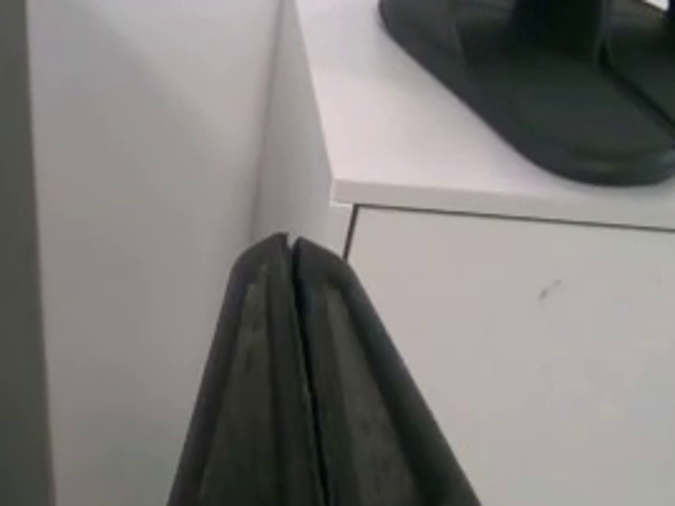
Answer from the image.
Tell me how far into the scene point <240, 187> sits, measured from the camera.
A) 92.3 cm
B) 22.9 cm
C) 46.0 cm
C) 46.0 cm
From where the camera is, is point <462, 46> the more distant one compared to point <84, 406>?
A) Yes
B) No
B) No
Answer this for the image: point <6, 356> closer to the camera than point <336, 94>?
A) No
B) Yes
A) No
